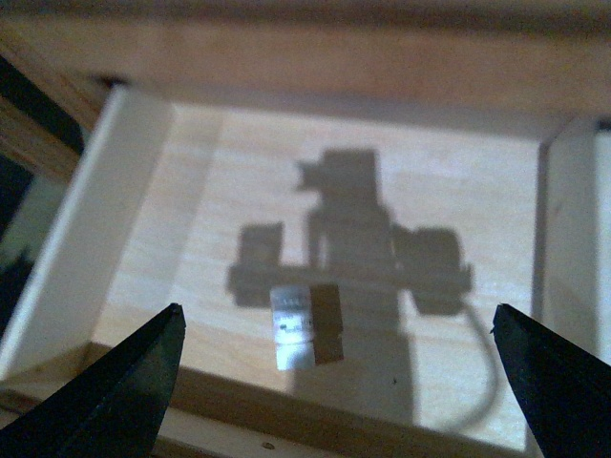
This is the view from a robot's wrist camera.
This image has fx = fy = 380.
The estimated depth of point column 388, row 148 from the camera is 0.320 m.
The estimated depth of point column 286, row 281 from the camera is 0.297 m.
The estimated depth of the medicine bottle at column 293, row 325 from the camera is 0.276 m.
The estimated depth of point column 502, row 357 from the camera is 0.098 m.
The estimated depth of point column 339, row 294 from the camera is 0.288 m.
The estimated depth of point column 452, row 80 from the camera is 0.190 m.
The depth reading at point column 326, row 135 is 0.332 m.
